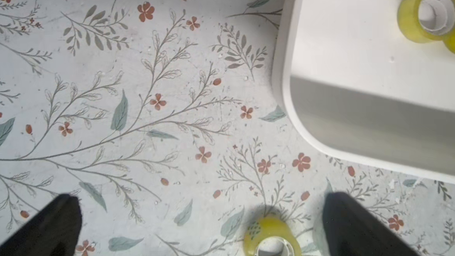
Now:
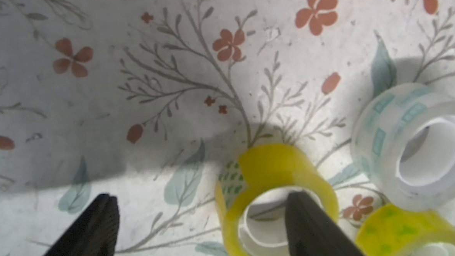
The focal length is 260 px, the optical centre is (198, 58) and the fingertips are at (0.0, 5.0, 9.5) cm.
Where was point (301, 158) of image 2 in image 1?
[288, 229]
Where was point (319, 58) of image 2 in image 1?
[300, 182]
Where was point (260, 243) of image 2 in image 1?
out of view
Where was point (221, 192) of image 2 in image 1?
[248, 234]
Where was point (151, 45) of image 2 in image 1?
[233, 158]
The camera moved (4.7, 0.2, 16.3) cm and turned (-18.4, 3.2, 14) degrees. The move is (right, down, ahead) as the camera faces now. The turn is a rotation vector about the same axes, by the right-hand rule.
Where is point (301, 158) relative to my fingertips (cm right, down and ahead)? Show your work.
Same point in image 1: (288, 229)
Lens distortion: small, but non-square pixels can throw off triangulation
Depth ≈ 10.9 cm
Right of the camera ≈ 4.3 cm
Down from the camera ≈ 3.9 cm
From the fingertips = (right, down, depth) − fingertips = (4.3, 3.9, 10.9) − (0.0, 5.0, 9.5) = (4.3, -1.1, 1.4) cm
Is that point where the fingertips would close? no
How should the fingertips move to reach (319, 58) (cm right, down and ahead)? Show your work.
Same point in image 1: (300, 182)
Lens distortion: small, but non-square pixels can throw off triangulation
Depth ≈ 10.6 cm
Right of the camera = (x − centre x) × depth ÷ focal length = (319 − 198) × 10.6 ÷ 260 = 4.9 cm
Down from the camera = (y − centre y) × depth ÷ focal length = (58 − 58) × 10.6 ÷ 260 = 0.0 cm
From the fingertips = (right, down, depth) − fingertips = (4.9, 0.0, 10.6) − (0.0, 5.0, 9.5) = (4.9, -5.0, 1.1) cm
Is that point where the fingertips would close? no
